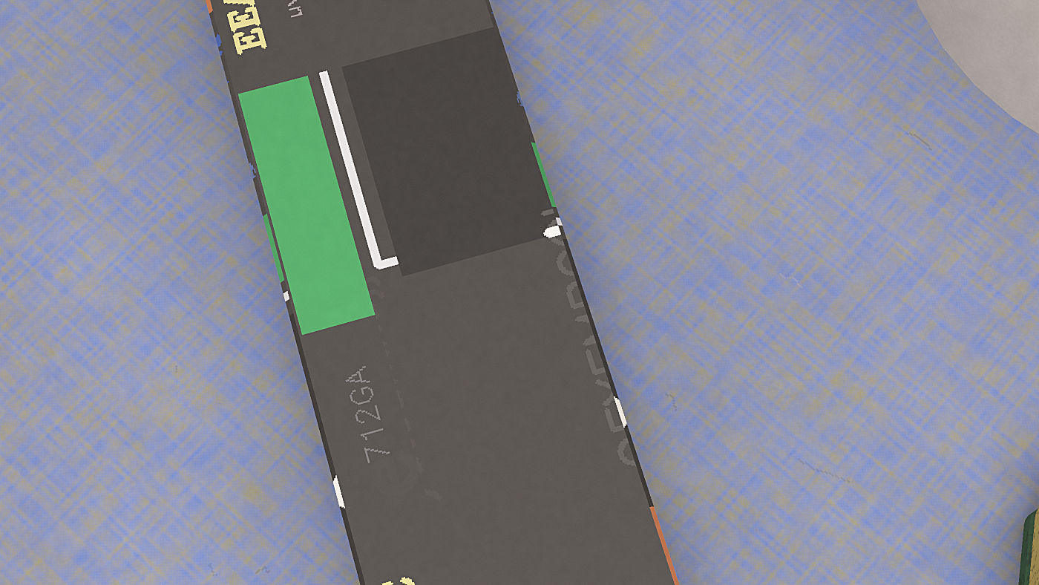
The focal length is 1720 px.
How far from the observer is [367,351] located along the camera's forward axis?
281mm

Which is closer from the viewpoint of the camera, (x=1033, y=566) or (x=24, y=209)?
(x=1033, y=566)

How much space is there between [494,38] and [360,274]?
0.161ft

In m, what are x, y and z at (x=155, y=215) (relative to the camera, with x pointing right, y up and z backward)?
(-0.070, 0.015, -0.330)

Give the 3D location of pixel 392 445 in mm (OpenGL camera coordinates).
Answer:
(-20, -25, -276)

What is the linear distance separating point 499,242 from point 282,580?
7.4cm

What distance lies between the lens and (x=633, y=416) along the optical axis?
1.040 ft

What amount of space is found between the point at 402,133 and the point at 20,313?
8.5 centimetres

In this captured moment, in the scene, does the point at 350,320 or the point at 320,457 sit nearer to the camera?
the point at 350,320

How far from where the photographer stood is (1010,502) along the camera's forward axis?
312 millimetres

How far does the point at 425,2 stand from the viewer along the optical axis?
302 mm

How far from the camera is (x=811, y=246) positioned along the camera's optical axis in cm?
32.8

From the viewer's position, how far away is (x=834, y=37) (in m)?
0.343

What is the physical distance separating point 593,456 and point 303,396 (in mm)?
67

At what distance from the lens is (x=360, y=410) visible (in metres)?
0.278

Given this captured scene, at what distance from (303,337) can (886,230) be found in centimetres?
11.7

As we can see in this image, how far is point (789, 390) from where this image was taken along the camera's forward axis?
319 mm

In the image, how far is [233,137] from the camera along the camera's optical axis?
0.335m

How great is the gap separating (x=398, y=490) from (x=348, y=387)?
0.019 meters

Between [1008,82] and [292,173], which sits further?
[1008,82]

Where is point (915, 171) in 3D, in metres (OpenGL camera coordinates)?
(0.077, 0.024, -0.333)
